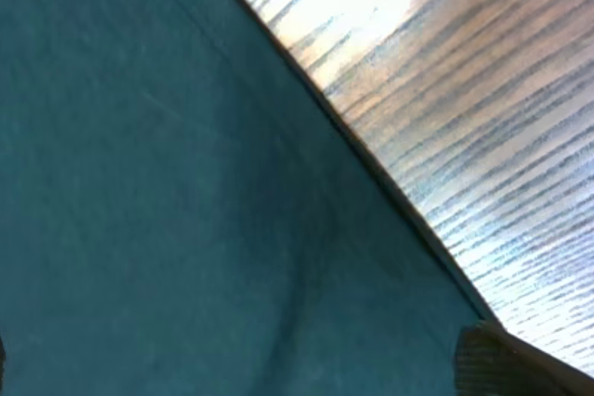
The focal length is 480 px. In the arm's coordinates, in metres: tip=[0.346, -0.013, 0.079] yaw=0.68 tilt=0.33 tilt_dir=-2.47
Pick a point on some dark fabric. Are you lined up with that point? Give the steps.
Dark fabric: at (58, 164)
Spot straight below the gripper: (309, 171)
Offset right in the picture ≈ -0.109 m
Offset up in the picture ≈ -0.014 m
Picture right, in the arm's axes = (cos(yaw), sin(yaw)) = (cos(0.68), sin(0.68)) = (0.778, 0.629)
Picture up, in the arm's axes = (-sin(yaw), cos(yaw)) = (-0.629, 0.778)
Move = offset right × picture right + offset up × picture up = -0.109 × (0.778, 0.629) + (-0.014) × (-0.629, 0.778) = (-0.076, -0.079) m
Goal = tip + move = (0.346, -0.013) + (-0.076, -0.079) = (0.270, -0.092) m
Length of the move = √((-0.076)² + (-0.079)²) = 0.110 m
Lined up (within 0.02 m)? 0.110 ≥ 0.02, so no
